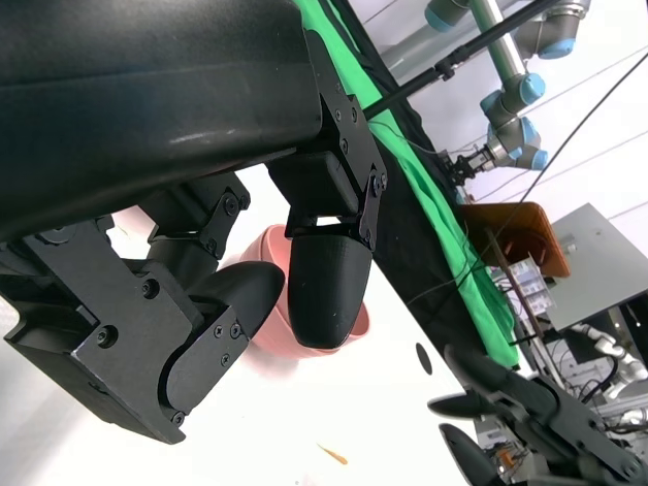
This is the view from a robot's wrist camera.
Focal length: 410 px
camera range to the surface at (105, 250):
8 centimetres
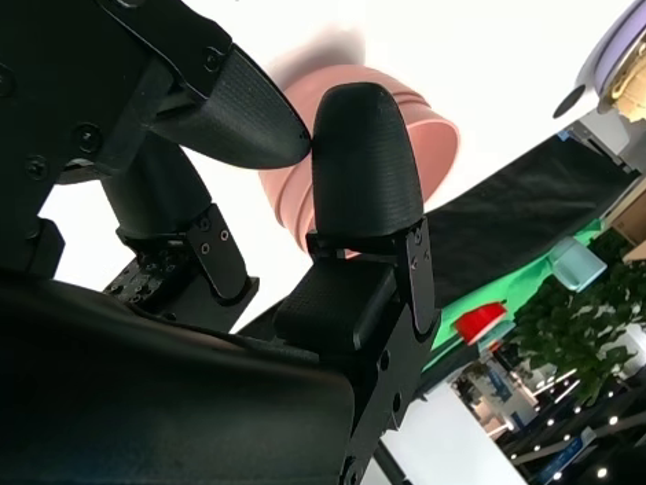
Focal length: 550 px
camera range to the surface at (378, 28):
34 centimetres
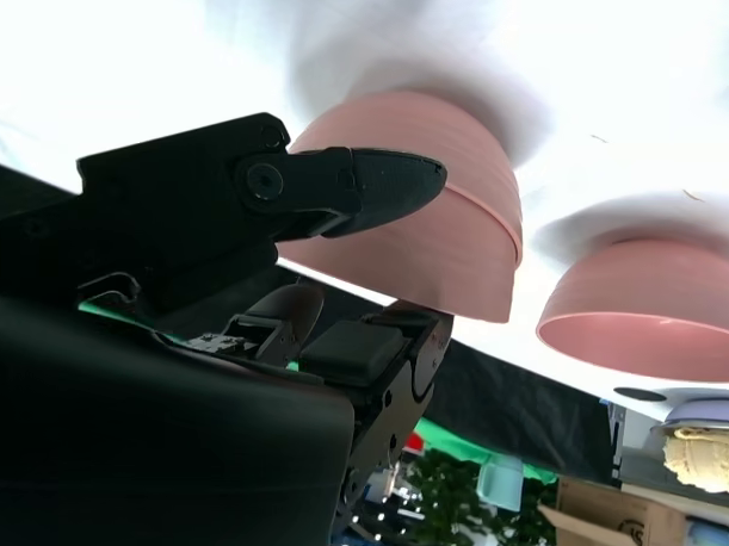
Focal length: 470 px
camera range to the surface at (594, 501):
172 centimetres
